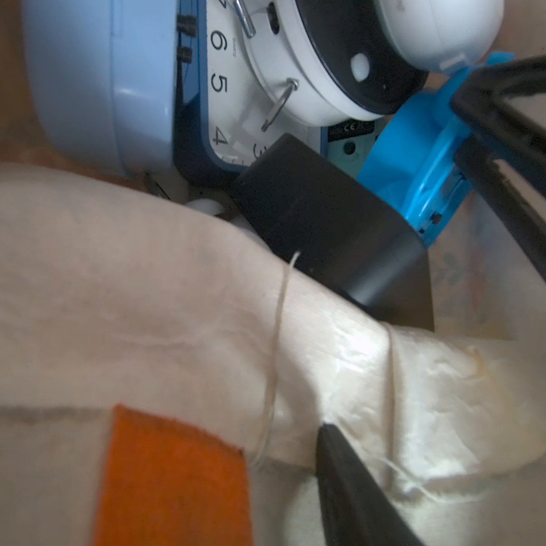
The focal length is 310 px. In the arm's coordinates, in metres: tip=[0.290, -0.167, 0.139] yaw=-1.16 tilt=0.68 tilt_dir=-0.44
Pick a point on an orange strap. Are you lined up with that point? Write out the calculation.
Orange strap: at (169, 472)
Where the gripper would land if lowered vertically: (252, 443)
Offset right in the picture: about -0.029 m
Offset up in the picture: about 0.008 m (as if seen from straight overhead; perspective puts the point's pixel below the landing spot)
Picture right, in the arm's axes = (cos(yaw), sin(yaw)) = (cos(-1.16), sin(-1.16)) = (0.399, -0.917)
Picture up, in the arm's axes = (-sin(yaw), cos(yaw)) = (0.917, 0.399)
Move = offset right * picture right + offset up * picture up = -0.029 * (0.399, -0.917) + 0.008 * (0.917, 0.399) = (-0.004, 0.030) m
Goal = tip + move = (0.290, -0.167) + (-0.004, 0.030) = (0.286, -0.137) m
Length of the move = sqrt((-0.004)^2 + 0.030^2) = 0.030 m
Lined up (within 0.02 m)? 0.030 >= 0.02, so no
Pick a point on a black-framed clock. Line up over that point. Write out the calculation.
Black-framed clock: at (226, 95)
Where the gripper would land if lowered vertically: (252, 443)
Offset right in the picture: about 0.036 m (as if seen from straight overhead; perspective puts the point's pixel left of the landing spot)
Offset up in the picture: about 0.143 m
Picture right, in the arm's axes = (cos(yaw), sin(yaw)) = (cos(-1.16), sin(-1.16)) = (0.399, -0.917)
Picture up, in the arm's axes = (-sin(yaw), cos(yaw)) = (0.917, 0.399)
Move = offset right * picture right + offset up * picture up = 0.036 * (0.399, -0.917) + 0.143 * (0.917, 0.399) = (0.145, 0.024) m
Goal = tip + move = (0.290, -0.167) + (0.145, 0.024) = (0.435, -0.143) m
Length of the move = sqrt(0.145^2 + 0.024^2) = 0.147 m
Lined up before moving (within 0.02 m)? 0.147 >= 0.02, so no
